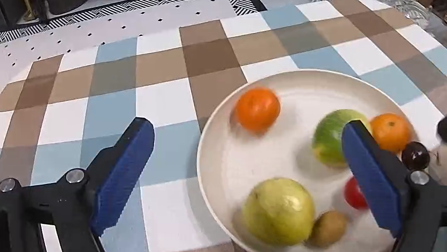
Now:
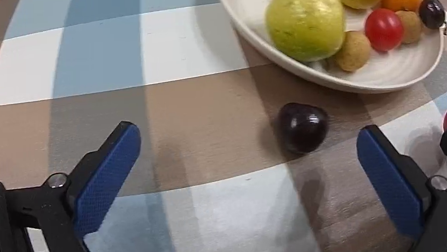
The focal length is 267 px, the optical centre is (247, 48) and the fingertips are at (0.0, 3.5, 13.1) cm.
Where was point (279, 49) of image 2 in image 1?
[256, 242]
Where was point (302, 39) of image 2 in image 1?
[275, 235]
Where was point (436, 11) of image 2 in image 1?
[419, 157]
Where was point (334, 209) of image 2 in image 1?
out of view
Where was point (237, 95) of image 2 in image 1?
out of view
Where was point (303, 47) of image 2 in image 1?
[277, 240]
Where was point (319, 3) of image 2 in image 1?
[288, 205]
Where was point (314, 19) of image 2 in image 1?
[283, 219]
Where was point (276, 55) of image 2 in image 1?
out of view
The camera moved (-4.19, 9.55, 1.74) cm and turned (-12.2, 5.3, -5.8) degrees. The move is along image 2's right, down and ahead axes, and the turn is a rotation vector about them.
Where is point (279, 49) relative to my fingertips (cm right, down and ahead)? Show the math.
In image 1: (256, 242)
Lens distortion: too large to triangulate
Depth by eye ≈ 16.0 cm
Right of the camera = (x - centre x) · depth / focal length = (279 - 247) · 16.0 / 267 = 1.9 cm
Down from the camera = (y - centre y) · depth / focal length = (49 - 48) · 16.0 / 267 = 0.1 cm
Offset = (right, down, depth) - fingertips = (1.9, 0.1, 16.0) - (0.0, 3.5, 13.1) = (1.9, -3.4, 2.9) cm
Between the fingers? no
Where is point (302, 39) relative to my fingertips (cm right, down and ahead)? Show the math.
In image 1: (275, 235)
Lens distortion: too large to triangulate
Depth by eye ≈ 14.8 cm
Right of the camera = (x - centre x) · depth / focal length = (302 - 247) · 14.8 / 267 = 3.0 cm
Down from the camera = (y - centre y) · depth / focal length = (39 - 48) · 14.8 / 267 = -0.5 cm
Offset = (right, down, depth) - fingertips = (3.0, -0.5, 14.8) - (0.0, 3.5, 13.1) = (3.0, -4.0, 1.7) cm
Between the fingers? no
